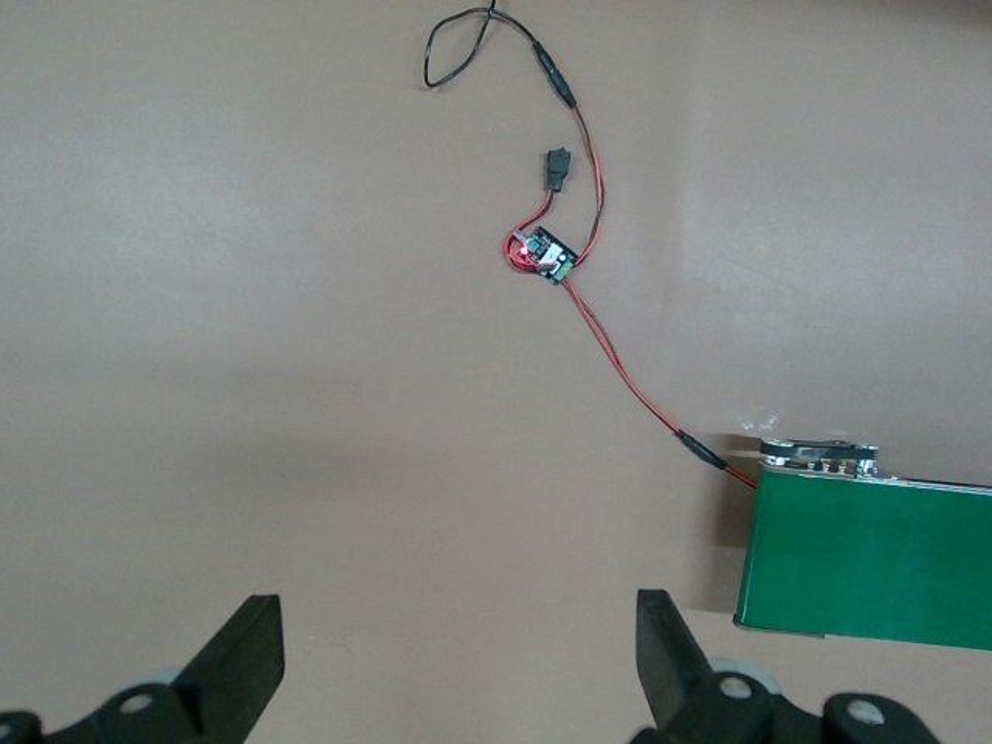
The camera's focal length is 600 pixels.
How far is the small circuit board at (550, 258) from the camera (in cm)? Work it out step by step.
Physical size ≈ 5.5 cm
Opposite edges: (523, 236), (567, 272)
Apparent size = sqrt((567 - 523)^2 + (272 - 236)^2) = 57 px
Distance from the camera = focal length * physical size / apparent size = 600 * 5.5 / 57 = 57.9 cm
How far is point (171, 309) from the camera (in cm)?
59.0
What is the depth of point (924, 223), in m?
0.58
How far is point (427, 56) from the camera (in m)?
0.56
